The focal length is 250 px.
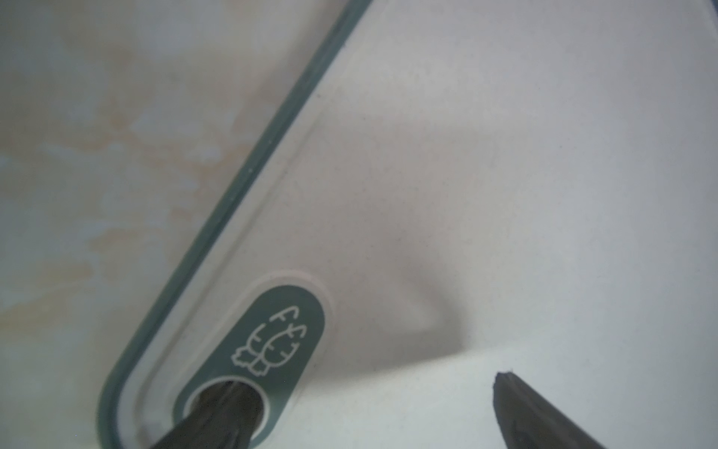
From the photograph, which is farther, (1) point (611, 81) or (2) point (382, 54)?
(1) point (611, 81)

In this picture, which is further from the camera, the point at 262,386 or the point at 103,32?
the point at 262,386

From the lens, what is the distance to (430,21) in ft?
0.268

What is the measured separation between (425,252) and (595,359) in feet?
0.383

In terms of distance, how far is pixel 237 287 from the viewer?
84 millimetres

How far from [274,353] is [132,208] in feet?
0.204

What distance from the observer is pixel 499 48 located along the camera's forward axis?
0.089m

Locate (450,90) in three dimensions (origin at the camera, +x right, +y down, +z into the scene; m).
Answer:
(0.031, -0.045, 0.088)

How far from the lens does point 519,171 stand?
0.101 m

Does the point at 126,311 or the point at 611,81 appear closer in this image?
the point at 126,311

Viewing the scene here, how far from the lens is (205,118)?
77mm

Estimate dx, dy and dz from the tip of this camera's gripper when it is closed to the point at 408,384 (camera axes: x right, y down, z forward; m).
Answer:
(0.019, 0.011, 0.011)

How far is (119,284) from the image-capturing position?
0.077 m

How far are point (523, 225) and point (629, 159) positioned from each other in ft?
0.200

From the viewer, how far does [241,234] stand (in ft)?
0.271

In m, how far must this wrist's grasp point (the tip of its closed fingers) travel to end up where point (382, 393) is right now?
0.018

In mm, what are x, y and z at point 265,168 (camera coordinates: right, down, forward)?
(-31, -18, 81)

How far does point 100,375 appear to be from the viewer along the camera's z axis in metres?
0.078

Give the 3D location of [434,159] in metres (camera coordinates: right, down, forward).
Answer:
(0.026, -0.023, 0.092)

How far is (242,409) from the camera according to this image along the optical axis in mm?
81

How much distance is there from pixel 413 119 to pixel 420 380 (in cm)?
9.9

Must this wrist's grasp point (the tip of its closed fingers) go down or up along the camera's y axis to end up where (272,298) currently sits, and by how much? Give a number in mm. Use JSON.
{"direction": "up", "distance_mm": 28}

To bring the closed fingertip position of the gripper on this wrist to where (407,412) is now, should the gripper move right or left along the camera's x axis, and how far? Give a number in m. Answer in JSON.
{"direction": "right", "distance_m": 0.019}

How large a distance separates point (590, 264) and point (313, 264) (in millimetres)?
128

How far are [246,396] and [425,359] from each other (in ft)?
0.228
